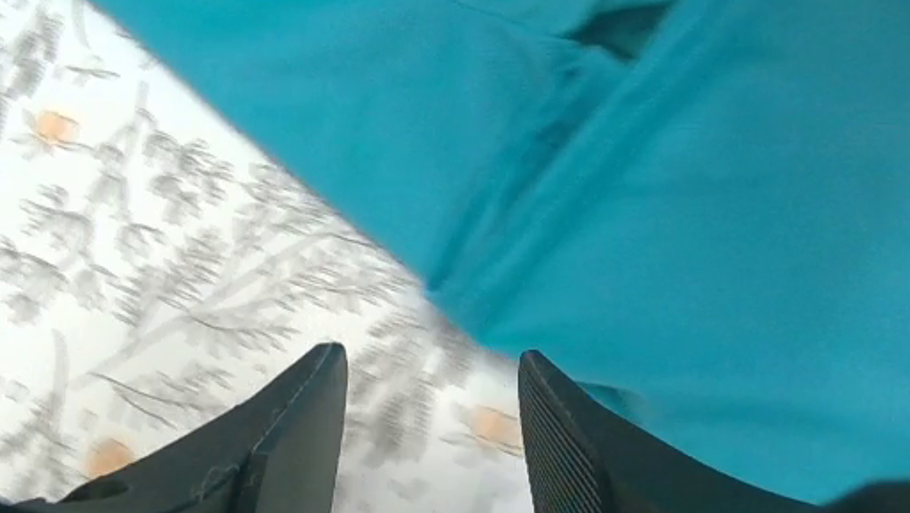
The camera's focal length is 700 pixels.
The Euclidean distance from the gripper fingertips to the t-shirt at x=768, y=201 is 5.2 inches.
